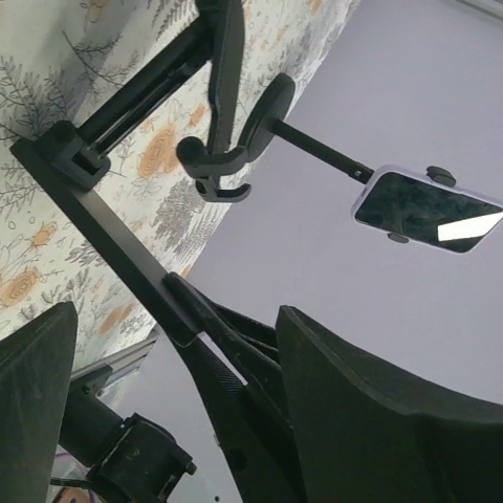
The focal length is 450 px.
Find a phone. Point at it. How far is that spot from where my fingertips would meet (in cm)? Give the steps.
Where the fingertips would meet: at (177, 313), depth ≈ 14.9 cm
Phone: at (445, 217), depth ≈ 47.8 cm
Ahead = object depth − fingertip depth = 47.8 − 14.9 = 32.9 cm
Right of the fingertips ≈ 28.1 cm
Down from the fingertips ≈ -6.0 cm
Straight-line distance = √(ahead² + right² + down²) = √(32.9² + 28.1² + (-6.0)²) = 43.7 cm
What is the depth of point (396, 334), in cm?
71.9
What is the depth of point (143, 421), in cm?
48.0
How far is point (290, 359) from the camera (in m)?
0.130
